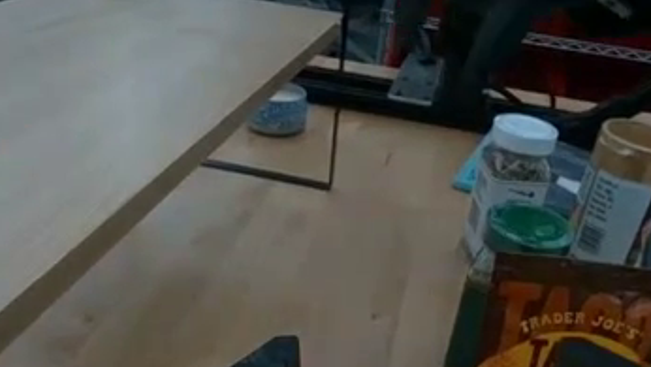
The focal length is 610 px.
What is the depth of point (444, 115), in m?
0.685
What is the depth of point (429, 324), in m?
0.402
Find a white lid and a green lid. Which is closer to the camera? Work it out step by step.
White lid: pixel (523, 134), depth ≈ 40.7 cm
Green lid: pixel (527, 228), depth ≈ 30.2 cm
Comparison: 30.2 < 40.7
Closer to the camera: green lid
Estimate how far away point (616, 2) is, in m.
0.301
